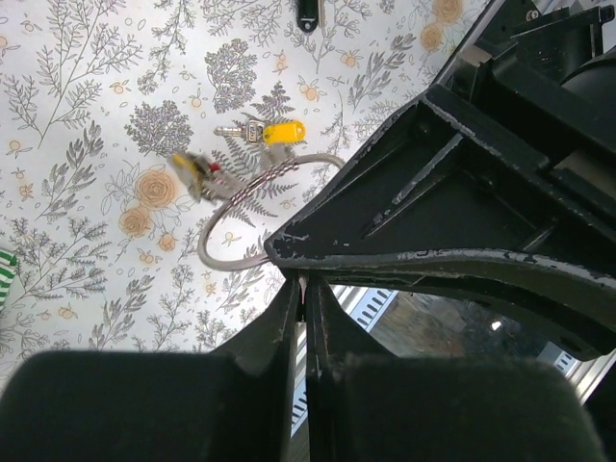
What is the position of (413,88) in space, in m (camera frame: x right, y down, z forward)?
(0.121, -0.174, 0.438)

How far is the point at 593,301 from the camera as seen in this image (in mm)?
102

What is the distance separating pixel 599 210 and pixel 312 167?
1.124 ft

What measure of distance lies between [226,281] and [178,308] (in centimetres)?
6.1

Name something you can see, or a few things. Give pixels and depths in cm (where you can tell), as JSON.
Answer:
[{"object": "yellow-headed key", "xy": [276, 132], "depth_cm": 40.0}, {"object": "keyring", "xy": [254, 132]}]

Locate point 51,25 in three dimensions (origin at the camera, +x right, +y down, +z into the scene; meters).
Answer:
(-0.231, -0.188, 0.331)

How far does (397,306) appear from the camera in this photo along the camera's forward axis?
19.61 inches

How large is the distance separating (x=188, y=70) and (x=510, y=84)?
13.15 inches

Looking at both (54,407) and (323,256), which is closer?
(54,407)

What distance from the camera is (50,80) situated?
0.339 meters

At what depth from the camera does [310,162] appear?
424mm

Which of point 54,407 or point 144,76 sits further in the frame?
point 144,76

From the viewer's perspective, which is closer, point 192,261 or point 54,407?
point 54,407

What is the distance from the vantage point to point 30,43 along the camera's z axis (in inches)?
12.96

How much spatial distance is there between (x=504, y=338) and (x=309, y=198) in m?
0.374

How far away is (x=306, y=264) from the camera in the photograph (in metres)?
0.132

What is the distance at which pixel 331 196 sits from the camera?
139mm

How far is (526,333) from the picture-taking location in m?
0.570
